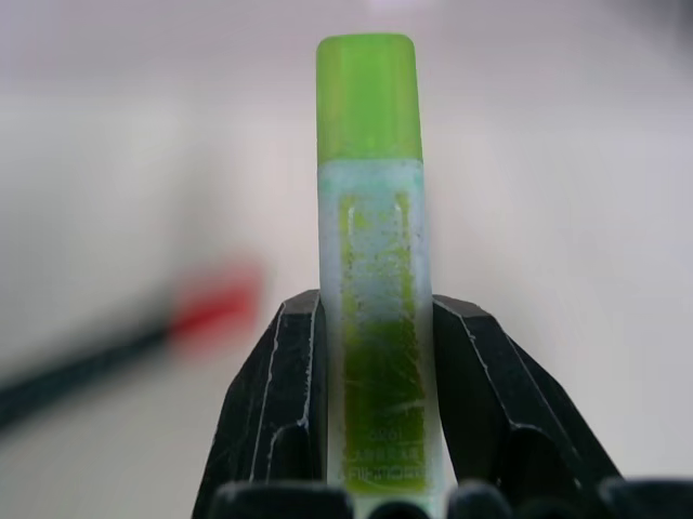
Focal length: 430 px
(1) Which one is closer to the lens, point (392, 256) or point (481, 384), in this image?
Solution: Point (481, 384)
(2) So how far away from us is the highlighter located at (374, 261) in this picture in millimeters?
Solution: 87 mm
(3) I want to know how far point (383, 125) is from the camera. Answer in millimeters.
Solution: 93 mm
(4) From this vantage point, how far off is point (378, 47) in millimeters?
Solution: 96 mm
(5) Tell me the distance between the camera and point (506, 434). Answer in millimeters.
Solution: 59 mm
(6) Work out how far point (375, 237) is from the camera's viewpoint. Answer in millimeters.
Solution: 88 mm
(7) How far off is point (258, 414) from whoever took this picture in millimeters?
Solution: 60 mm
